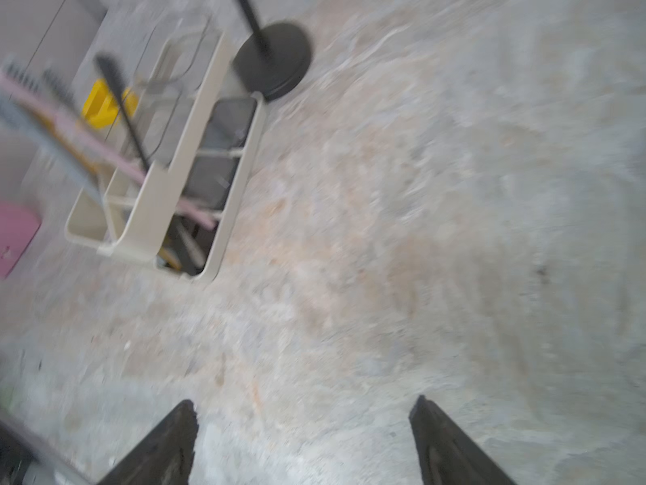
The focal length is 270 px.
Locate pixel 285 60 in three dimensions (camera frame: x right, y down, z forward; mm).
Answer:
(-51, -221, 365)

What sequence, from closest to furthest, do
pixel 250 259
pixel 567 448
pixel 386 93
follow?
pixel 567 448 < pixel 250 259 < pixel 386 93

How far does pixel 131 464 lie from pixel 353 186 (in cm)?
26.6

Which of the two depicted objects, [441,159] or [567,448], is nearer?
[567,448]

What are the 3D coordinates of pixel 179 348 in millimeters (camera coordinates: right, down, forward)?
(-161, 110, 287)

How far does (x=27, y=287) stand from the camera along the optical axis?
396 millimetres

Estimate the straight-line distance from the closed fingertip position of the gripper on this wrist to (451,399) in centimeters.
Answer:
16.7

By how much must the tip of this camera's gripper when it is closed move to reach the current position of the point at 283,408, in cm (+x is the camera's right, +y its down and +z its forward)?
(-3.0, 8.5, 14.7)

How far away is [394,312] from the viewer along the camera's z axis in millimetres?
241

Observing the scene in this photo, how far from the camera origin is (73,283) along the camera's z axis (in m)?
0.366

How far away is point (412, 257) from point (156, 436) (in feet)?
0.740

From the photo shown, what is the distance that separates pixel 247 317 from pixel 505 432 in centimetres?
23.0

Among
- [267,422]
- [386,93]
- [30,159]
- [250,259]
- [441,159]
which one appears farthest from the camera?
[30,159]

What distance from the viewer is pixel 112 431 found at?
277 millimetres

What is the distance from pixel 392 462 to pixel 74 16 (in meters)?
0.965

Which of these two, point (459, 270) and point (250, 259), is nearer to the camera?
point (459, 270)

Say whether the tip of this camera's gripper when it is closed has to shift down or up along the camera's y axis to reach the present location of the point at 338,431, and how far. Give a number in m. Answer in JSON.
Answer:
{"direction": "down", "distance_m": 0.092}

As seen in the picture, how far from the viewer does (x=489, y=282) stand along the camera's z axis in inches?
9.05

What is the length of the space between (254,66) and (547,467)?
18.74 inches

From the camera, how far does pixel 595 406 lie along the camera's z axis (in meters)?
0.190

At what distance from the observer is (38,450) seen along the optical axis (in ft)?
0.964

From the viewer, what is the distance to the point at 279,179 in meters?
0.322

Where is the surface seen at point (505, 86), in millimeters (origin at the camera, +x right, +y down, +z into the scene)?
(175, -139, 283)

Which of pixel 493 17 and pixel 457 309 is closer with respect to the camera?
pixel 457 309

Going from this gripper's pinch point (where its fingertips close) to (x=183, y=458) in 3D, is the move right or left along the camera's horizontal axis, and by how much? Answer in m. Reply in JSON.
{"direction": "left", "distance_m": 0.036}

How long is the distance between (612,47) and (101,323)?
23.73 inches

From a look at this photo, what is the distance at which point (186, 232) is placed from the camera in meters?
0.275
